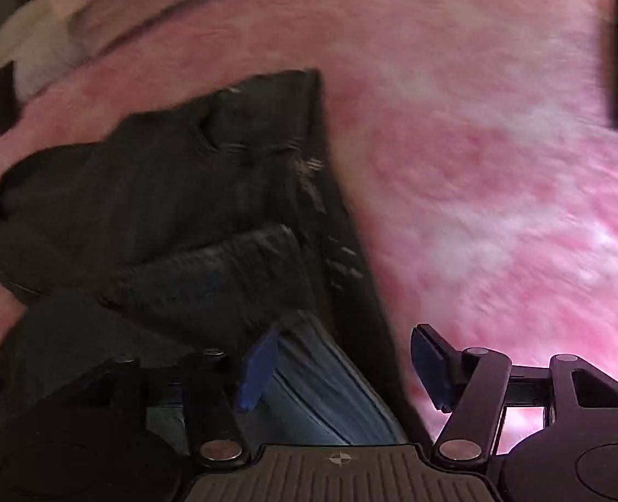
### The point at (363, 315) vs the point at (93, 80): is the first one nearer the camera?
yes

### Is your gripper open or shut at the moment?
Your gripper is open, with its two fingers apart.

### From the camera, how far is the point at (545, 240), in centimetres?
25.4

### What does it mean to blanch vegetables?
Boil briefly, then chill in iced water

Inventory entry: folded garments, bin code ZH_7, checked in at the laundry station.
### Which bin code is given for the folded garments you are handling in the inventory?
The bin code given for the folded garments is ZH_7.

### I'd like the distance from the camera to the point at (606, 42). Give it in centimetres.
31.4

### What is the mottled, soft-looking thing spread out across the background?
A pink blanket or similar cloth

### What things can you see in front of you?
Dark denim-like clothing, pink cloth, gripper fingers

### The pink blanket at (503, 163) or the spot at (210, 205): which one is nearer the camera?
pink blanket

